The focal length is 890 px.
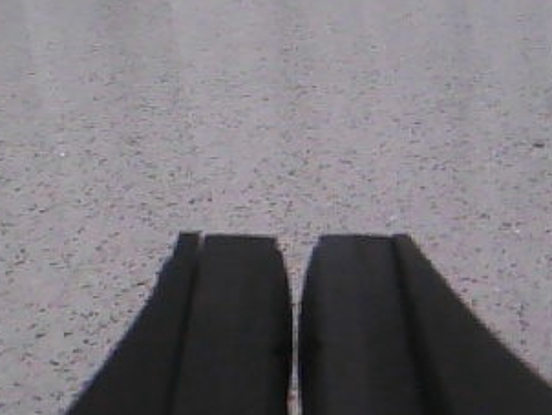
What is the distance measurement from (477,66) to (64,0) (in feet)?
1.174

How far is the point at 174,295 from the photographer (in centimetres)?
10.0

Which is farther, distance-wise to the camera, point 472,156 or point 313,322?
point 472,156

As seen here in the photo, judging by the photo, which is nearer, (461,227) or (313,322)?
(313,322)

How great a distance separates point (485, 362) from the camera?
0.278 ft

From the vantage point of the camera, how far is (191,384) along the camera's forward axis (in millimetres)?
86

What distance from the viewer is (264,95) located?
18.16 inches

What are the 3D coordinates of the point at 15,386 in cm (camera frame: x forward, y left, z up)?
(26.7, 7.4, -5.0)

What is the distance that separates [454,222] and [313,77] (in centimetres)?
17.5

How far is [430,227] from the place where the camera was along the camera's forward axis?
1.070 ft

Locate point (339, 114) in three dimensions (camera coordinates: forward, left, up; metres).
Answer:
(0.432, -0.031, 0.045)

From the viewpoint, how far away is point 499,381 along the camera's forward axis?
82 mm

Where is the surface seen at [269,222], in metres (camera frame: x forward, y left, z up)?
(0.340, 0.002, -0.005)

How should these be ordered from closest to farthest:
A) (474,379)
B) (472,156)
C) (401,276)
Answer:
(474,379) < (401,276) < (472,156)

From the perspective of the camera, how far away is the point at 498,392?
3.15 inches

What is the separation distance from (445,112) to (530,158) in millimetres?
62

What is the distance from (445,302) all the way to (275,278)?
20mm

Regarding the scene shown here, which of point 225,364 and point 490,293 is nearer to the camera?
point 225,364

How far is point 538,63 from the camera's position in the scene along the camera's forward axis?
0.471 m

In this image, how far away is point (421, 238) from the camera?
320 millimetres

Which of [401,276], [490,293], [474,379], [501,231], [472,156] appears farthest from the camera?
[472,156]

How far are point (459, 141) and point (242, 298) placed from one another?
0.304m

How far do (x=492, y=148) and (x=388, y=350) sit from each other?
0.301 meters
